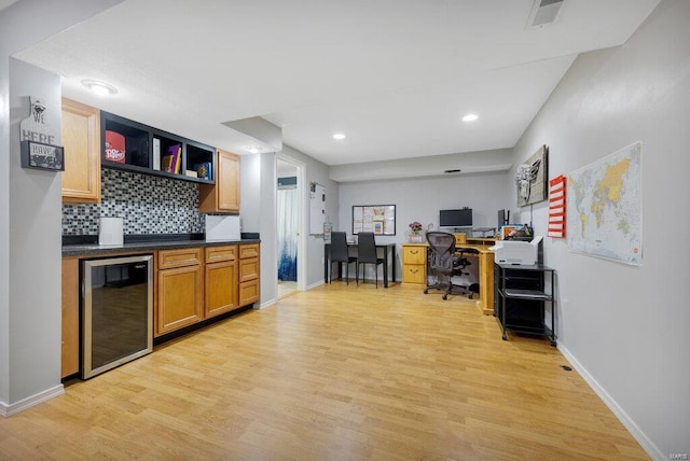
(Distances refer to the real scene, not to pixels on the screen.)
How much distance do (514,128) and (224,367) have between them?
4.08 metres

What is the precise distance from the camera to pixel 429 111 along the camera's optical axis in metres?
2.99

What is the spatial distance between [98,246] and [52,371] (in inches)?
34.5

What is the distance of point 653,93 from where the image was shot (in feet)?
4.21

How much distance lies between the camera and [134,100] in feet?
6.87

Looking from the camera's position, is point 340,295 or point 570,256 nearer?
point 570,256

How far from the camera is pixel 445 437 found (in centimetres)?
136

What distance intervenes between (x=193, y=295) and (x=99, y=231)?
37.3 inches

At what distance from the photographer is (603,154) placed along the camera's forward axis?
1.72 m

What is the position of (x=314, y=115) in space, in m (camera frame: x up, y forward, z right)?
(1.27, 3.08, -0.34)

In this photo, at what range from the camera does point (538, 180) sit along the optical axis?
2910mm

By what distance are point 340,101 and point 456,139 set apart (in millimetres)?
2011

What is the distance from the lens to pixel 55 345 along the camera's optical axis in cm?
171

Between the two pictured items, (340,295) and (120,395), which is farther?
(340,295)

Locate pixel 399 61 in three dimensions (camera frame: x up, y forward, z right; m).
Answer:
(1.01, 1.66, 0.33)

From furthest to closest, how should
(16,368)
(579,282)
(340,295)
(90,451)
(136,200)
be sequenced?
1. (340,295)
2. (136,200)
3. (579,282)
4. (16,368)
5. (90,451)

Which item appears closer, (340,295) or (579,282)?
(579,282)

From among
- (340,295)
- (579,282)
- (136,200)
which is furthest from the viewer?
(340,295)

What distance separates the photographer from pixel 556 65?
213 cm

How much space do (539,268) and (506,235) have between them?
31.7 inches

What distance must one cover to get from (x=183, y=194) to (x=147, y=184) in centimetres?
43

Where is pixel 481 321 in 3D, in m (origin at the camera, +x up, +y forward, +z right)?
(-1.03, 3.12, 1.53)

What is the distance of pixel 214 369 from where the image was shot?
2029 mm
